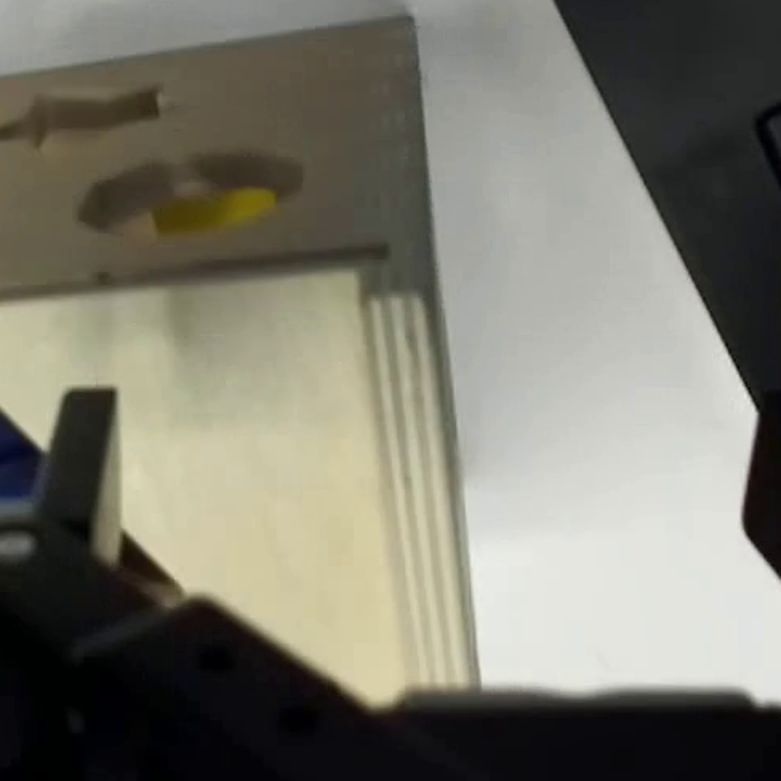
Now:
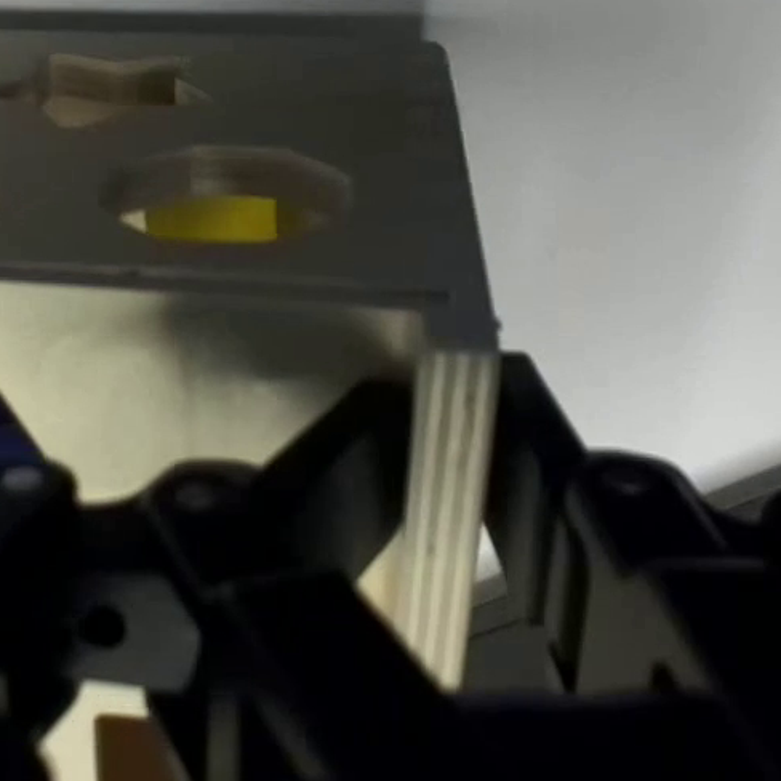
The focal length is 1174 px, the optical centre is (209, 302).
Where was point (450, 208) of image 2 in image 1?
moved
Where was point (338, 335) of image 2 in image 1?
moved
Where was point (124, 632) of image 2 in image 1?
on the gripper
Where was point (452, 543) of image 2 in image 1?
moved
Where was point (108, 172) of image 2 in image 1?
moved
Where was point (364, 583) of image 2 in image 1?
on the gripper
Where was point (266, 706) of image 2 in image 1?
on the gripper
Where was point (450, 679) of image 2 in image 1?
on the gripper
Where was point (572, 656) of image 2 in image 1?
on the gripper
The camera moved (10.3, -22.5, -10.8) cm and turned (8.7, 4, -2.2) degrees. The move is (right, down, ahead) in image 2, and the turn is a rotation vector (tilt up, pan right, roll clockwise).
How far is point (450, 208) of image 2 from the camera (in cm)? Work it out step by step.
Same point in image 1: it moved, so can't triangulate
Estimated depth ≈ 18.4 cm
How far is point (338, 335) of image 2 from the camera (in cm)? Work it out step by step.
Same point in image 1: it moved, so can't triangulate
Estimated depth ≈ 15.8 cm
